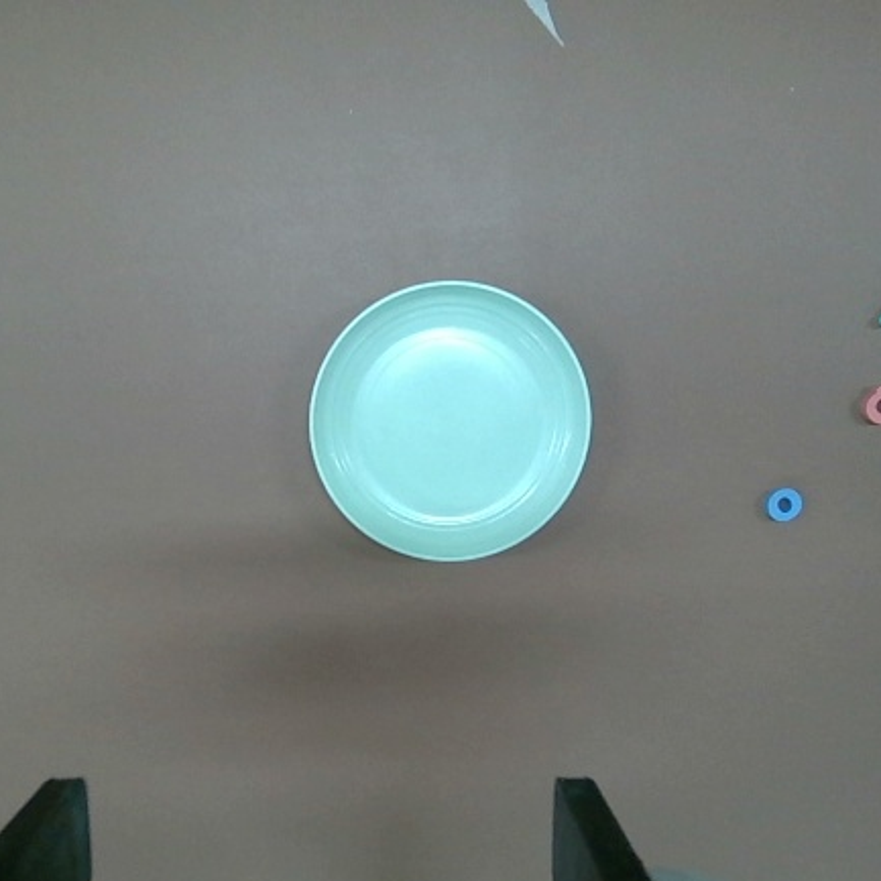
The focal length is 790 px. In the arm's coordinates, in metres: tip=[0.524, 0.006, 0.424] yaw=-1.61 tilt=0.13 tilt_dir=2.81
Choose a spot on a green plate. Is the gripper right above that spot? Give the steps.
Green plate: pixel (450, 426)
Going straight down, the gripper lands at: (380, 461)
Offset right in the picture ≈ 0.052 m
Offset up in the picture ≈ 0.024 m
Picture right, in the arm's axes = (cos(yaw), sin(yaw)) = (cos(-1.61), sin(-1.61)) = (-0.039, -0.999)
Picture up, in the arm's axes = (-sin(yaw), cos(yaw)) = (0.999, -0.039)
Move = offset right × picture right + offset up × picture up = 0.052 × (-0.039, -0.999) + 0.024 × (0.999, -0.039) = (0.022, -0.053) m
New position = tip + move = (0.524, 0.006) + (0.022, -0.053) = (0.546, -0.047) m
Length of the move = √(0.022² + (-0.053)²) = 0.057 m
Lined up (within 0.02 m)? 0.057 ≥ 0.02, so no
